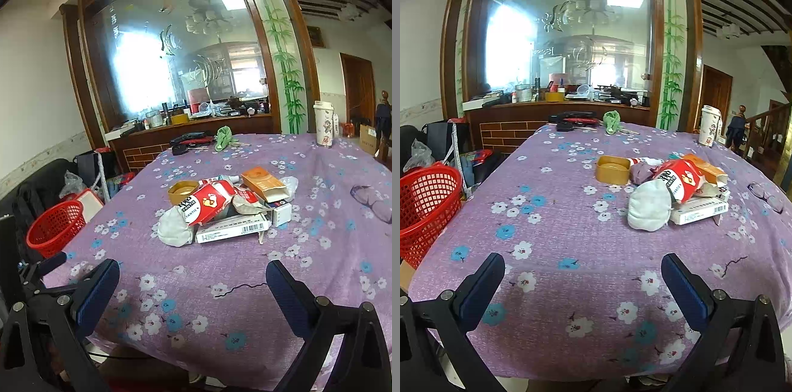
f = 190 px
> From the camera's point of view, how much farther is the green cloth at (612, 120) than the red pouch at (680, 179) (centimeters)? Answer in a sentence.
From the camera, the green cloth at (612, 120) is more distant than the red pouch at (680, 179) by 45.9 cm.
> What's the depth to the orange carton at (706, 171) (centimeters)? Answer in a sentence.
The orange carton at (706, 171) sits 29.2 cm from the camera.
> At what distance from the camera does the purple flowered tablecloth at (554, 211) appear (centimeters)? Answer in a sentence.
The camera is separated from the purple flowered tablecloth at (554, 211) by 25.9 cm.
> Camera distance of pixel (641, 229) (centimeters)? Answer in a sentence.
The picture puts pixel (641, 229) at a depth of 24.3 cm.
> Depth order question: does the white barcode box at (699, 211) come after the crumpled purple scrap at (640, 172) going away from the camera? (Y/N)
N
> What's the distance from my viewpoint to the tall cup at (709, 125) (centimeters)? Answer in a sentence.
By my estimate, the tall cup at (709, 125) is 64.8 cm from the camera.
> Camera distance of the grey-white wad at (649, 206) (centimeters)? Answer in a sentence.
The camera sees the grey-white wad at (649, 206) at a depth of 21.7 cm.
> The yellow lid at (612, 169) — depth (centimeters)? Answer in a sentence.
The yellow lid at (612, 169) is at a depth of 32.6 cm.
